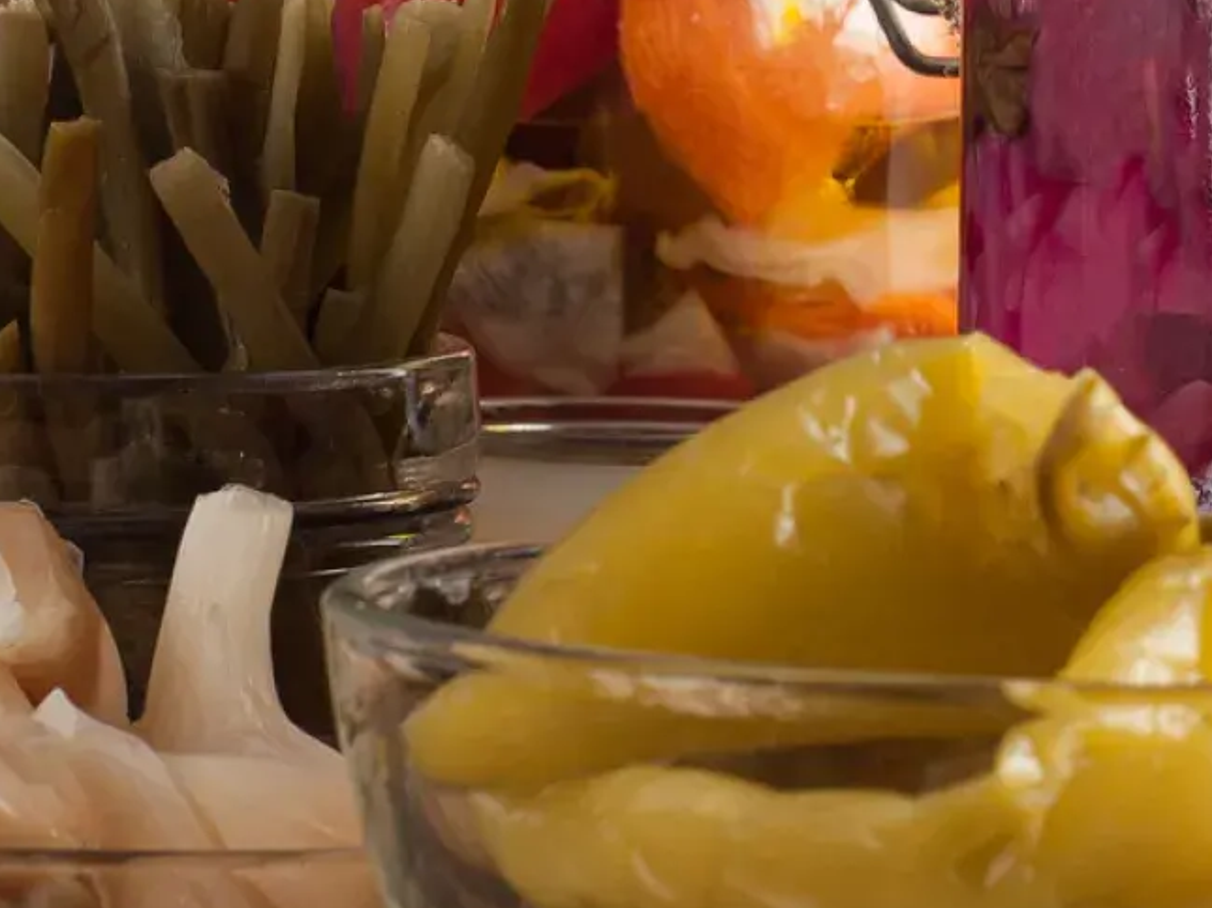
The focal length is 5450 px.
Can you tell whether the yellow pickled pepper located at (829, 555) is broader than 70 mm? no
Work out which of the yellow pickled pepper located at (829, 555) and the pickled garlic clove located at (252, 724) is closer to the camera. Going with the yellow pickled pepper.
